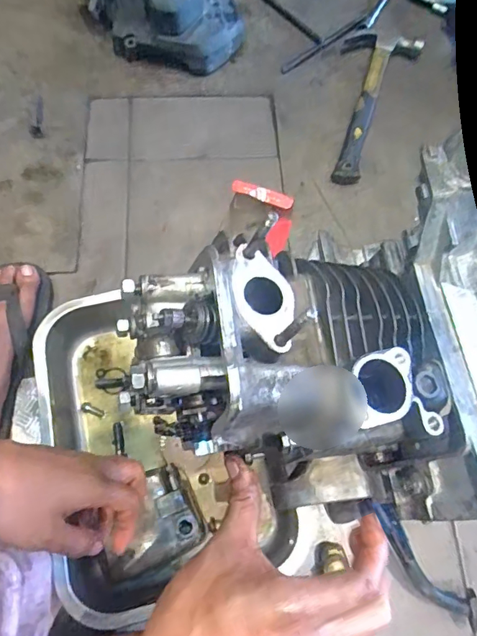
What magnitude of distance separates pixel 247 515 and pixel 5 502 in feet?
0.529

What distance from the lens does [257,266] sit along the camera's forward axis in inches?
10.39

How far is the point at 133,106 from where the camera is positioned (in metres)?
0.791

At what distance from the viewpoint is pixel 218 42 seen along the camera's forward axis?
776 millimetres

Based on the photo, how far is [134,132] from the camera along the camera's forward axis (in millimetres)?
745

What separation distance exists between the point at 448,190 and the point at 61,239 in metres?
0.547

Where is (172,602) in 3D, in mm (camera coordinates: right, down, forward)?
(-37, 158, 268)

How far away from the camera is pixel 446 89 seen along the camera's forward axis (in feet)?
2.723

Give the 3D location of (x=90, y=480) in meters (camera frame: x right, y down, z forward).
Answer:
(-0.108, 0.119, 0.352)

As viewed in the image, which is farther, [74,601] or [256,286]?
[74,601]

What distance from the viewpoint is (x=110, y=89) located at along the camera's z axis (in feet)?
2.620

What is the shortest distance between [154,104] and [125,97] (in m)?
0.055

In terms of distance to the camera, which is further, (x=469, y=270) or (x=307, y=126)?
(x=307, y=126)

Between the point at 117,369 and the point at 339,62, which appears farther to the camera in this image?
the point at 339,62

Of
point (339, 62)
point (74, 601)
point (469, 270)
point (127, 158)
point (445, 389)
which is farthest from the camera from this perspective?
point (339, 62)

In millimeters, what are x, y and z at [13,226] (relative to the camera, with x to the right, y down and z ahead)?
(-321, -131, 690)

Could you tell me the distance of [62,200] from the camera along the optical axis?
69.5 centimetres

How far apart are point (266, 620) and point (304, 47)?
0.860 m

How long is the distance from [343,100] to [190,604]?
2.506 feet

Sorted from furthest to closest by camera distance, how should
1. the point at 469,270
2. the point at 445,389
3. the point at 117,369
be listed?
the point at 117,369 → the point at 469,270 → the point at 445,389

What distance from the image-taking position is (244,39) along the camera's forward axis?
81.0 centimetres

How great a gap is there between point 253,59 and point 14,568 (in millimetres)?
803

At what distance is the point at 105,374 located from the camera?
64.2cm
